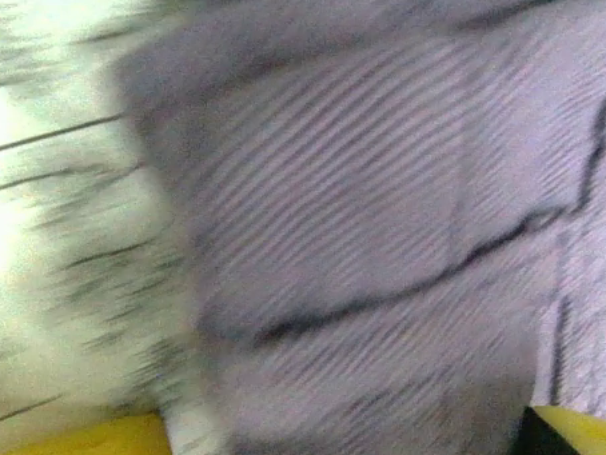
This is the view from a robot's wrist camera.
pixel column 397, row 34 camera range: 0.094 meters
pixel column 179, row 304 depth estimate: 0.091 meters
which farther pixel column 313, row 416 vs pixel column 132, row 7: pixel column 313, row 416
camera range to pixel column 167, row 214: 0.087 meters
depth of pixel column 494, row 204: 0.107 meters
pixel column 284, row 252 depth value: 0.094 meters
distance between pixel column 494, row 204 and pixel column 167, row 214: 0.066 meters
